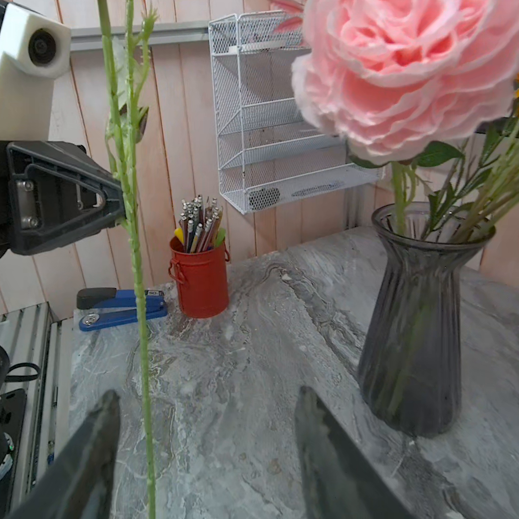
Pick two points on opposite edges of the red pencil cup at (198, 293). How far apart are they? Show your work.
Physical size: about 11.3 cm
Opposite edges: (198, 253), (198, 318)
Size in the image = 318 - 253 = 65 px
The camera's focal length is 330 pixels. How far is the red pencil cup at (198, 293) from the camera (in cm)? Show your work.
Distance = focal length * physical size / size in the image = 330 * 11.3 / 65 = 57.4 cm
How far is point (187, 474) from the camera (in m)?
0.35
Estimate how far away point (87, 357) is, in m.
0.52
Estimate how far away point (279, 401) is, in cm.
40.9
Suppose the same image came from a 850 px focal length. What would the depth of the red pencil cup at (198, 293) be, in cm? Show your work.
Distance = focal length * physical size / size in the image = 850 * 11.3 / 65 = 147.8 cm
